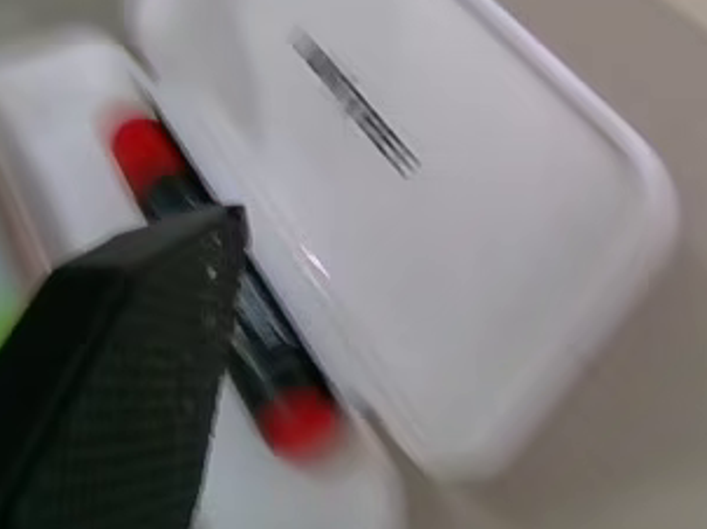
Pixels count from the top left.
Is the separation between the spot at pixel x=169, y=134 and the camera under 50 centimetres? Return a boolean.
true
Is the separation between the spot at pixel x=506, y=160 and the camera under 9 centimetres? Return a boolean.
false
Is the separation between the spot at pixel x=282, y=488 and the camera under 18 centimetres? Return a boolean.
false
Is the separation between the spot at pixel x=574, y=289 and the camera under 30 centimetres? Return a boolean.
true
